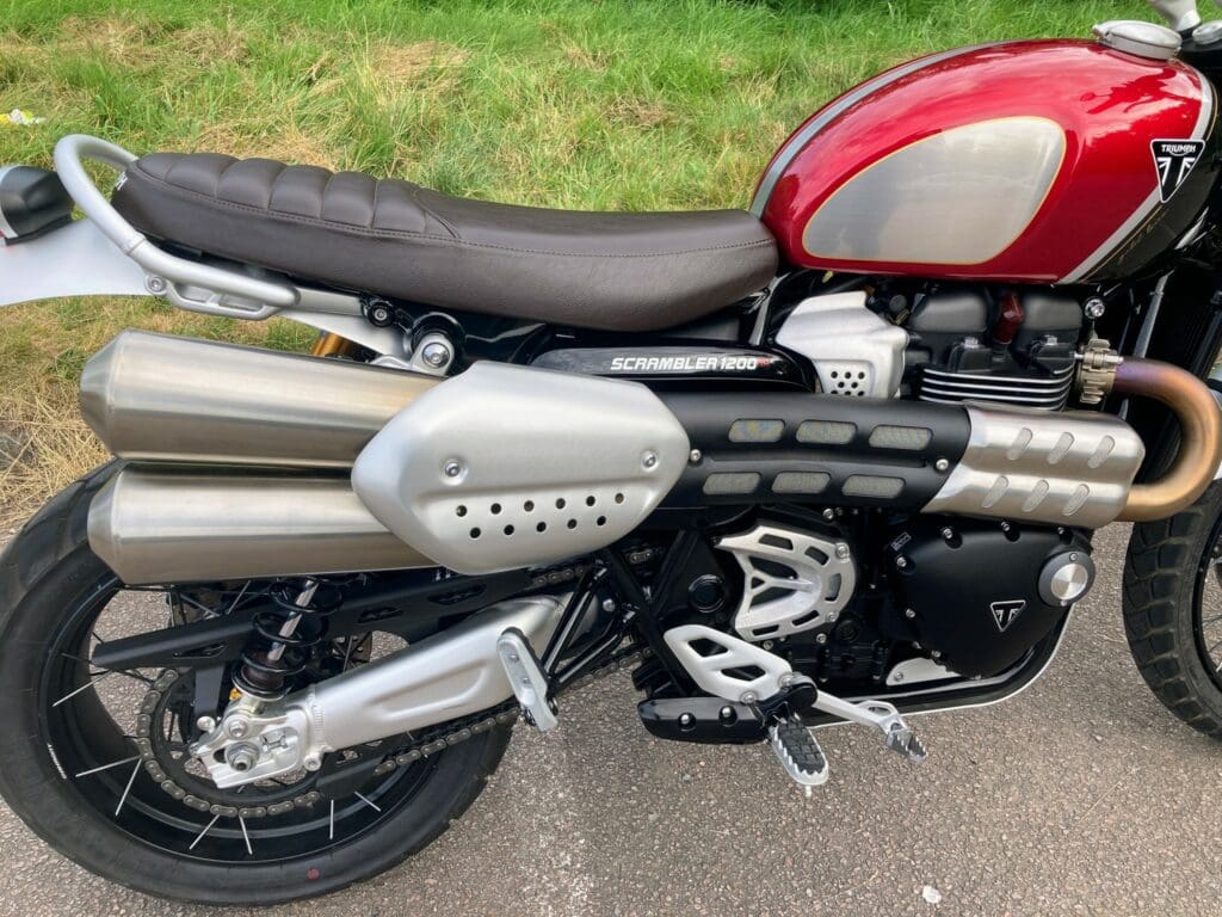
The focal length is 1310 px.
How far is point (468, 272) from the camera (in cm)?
139.6
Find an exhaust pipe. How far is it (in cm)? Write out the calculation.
Pixel: (238, 402)
Edges: (81, 395), (430, 388)
Size in the image = √((430 - 81)² + (395 - 388)²) = 349 px
Real size ≈ 33.8 cm
Distance = focal length × real size / size in the image = 1310 × 33.8 / 349 = 126.9 cm
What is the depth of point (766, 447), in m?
1.454
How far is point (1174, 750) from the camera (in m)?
1.958
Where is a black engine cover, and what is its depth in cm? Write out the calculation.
Pixel: (974, 589)
Edges: (896, 601), (1088, 552)
Size in the image = √((1088 - 896)² + (601 - 552)²) = 198 px
Real size ≈ 23.7 cm
Distance = focal length × real size / size in the image = 1310 × 23.7 / 198 = 156.8 cm
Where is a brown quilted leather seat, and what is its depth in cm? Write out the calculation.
Pixel: (450, 241)
Edges: (117, 197), (763, 285)
Size in the image = √((763 - 117)² + (285 - 197)²) = 652 px
Real size ≈ 69.9 cm
Distance = focal length × real size / size in the image = 1310 × 69.9 / 652 = 140.4 cm
